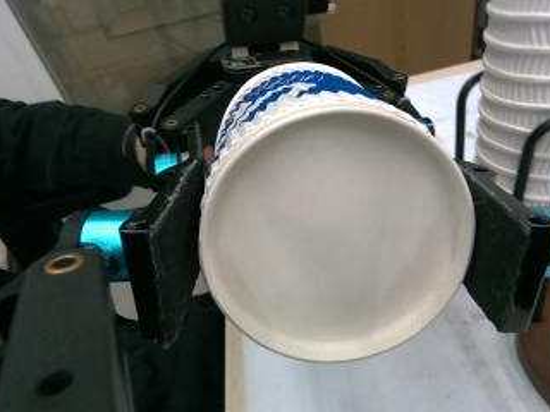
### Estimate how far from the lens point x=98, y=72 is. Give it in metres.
approximately 2.418 metres

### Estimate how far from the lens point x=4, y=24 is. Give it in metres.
approximately 2.005 metres

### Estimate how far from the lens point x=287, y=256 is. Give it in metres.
approximately 0.083 metres

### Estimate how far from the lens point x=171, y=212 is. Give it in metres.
approximately 0.083 metres

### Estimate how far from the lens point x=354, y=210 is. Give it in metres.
approximately 0.080 metres

